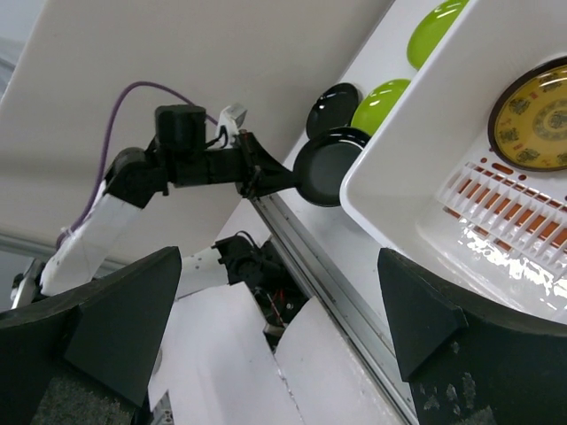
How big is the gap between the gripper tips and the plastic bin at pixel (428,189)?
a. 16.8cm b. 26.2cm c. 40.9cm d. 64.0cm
c. 40.9cm
